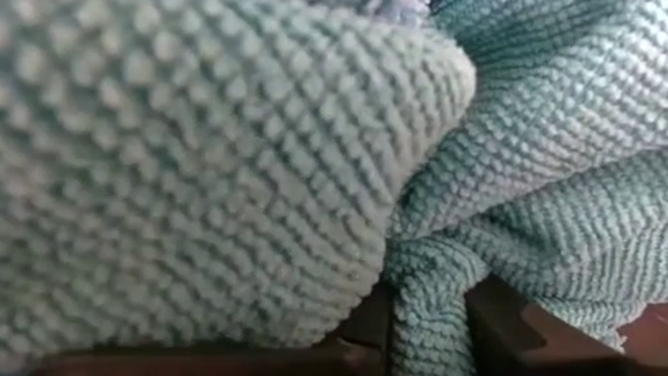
Operator: Roughly how far is point (285, 323) from point (606, 59) in the actual scene? (in centimetres) Roughly is fine. Digits only.
Robot: 6
Operator: Roughly how far is point (380, 324) from point (422, 247) in the actual scene? (in centimetres) Roughly is fine. Digits only.
Robot: 2
Operator: Roughly how far is point (661, 202) from point (480, 252) in the actual scene? (in centimetres) Roughly is fine. Digits only.
Robot: 3
Operator: Let me know the depth of point (285, 323). (in centimetres) Roughly is fine. Digits only.
Robot: 7
